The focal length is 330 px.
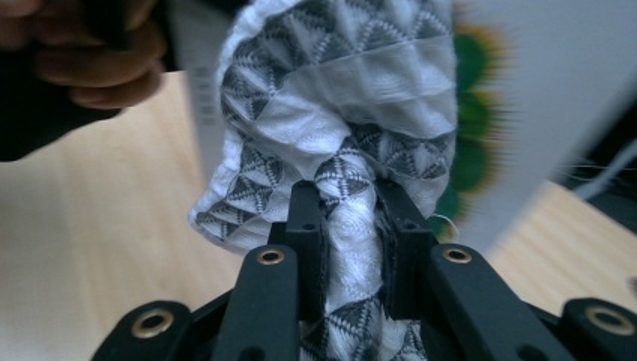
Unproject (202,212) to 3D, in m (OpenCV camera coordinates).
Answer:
(-0.038, 0.011, 0.108)

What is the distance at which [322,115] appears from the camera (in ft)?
0.287

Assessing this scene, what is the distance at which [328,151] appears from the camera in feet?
0.286

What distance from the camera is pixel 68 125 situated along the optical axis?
15.3cm

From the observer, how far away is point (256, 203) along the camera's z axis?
0.102m

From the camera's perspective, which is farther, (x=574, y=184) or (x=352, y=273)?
(x=574, y=184)

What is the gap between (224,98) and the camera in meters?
0.087

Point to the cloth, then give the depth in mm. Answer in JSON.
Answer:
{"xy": [338, 98], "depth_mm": 84}

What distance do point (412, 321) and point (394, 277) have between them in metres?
0.018

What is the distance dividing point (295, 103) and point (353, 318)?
5.5cm

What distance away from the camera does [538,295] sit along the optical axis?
0.293 m

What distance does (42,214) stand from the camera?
0.256 m

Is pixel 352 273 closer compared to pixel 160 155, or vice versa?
pixel 352 273

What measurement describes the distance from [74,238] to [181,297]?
98mm

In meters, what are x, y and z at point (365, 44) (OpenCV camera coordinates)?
(0.011, -0.031, 0.076)

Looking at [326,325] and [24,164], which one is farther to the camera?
[24,164]

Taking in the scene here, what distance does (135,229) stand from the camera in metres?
0.264

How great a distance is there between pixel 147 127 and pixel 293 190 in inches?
12.93
